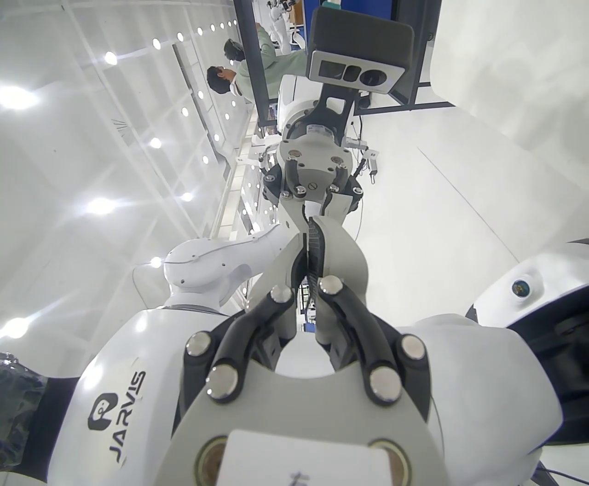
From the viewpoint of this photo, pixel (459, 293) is 128 centimetres away.
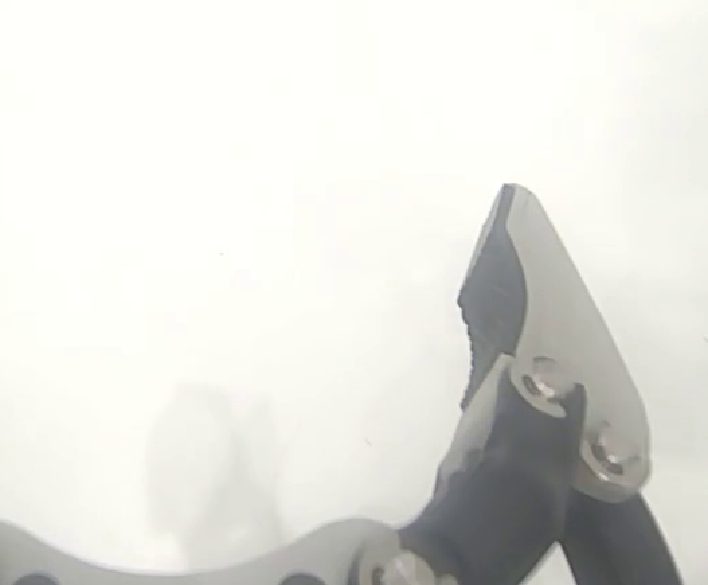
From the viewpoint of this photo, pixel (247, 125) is 30 centimetres away.
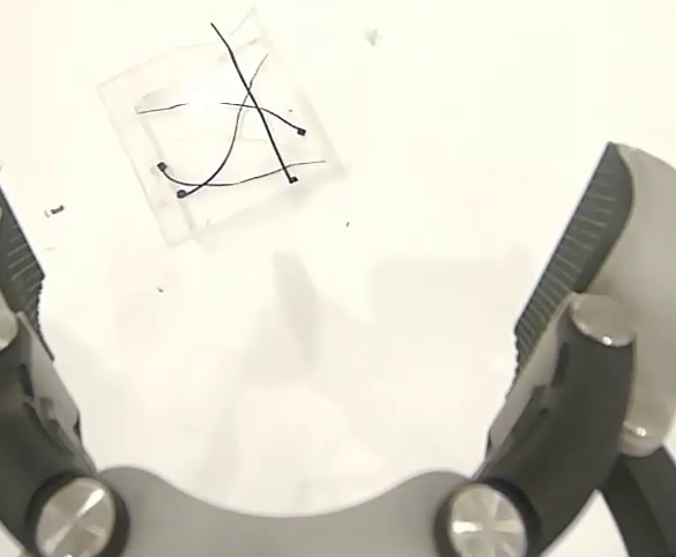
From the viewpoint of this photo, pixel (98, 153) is 30 centimetres away.
